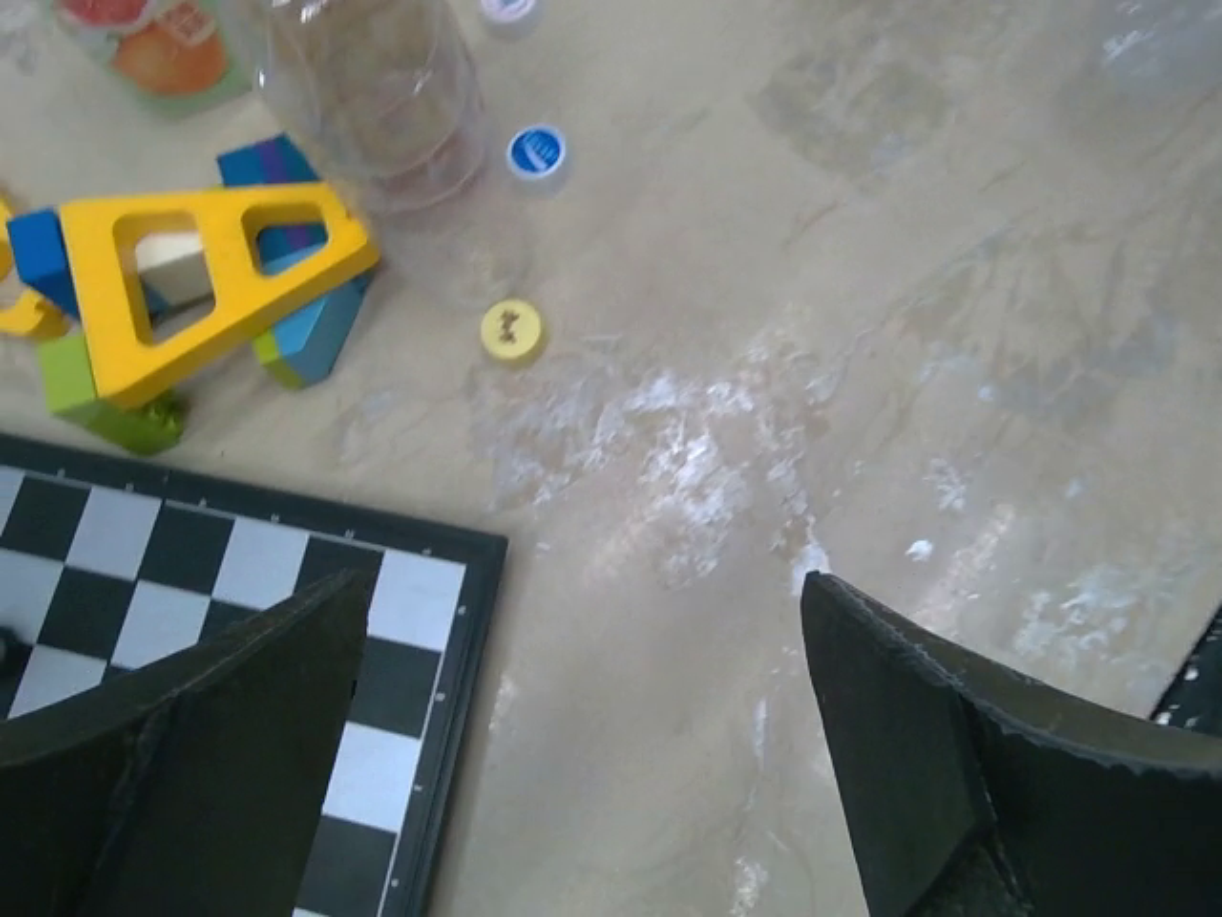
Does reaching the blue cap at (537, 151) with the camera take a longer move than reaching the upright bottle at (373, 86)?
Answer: yes
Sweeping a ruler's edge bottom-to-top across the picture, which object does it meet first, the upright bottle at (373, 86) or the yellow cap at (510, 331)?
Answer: the yellow cap
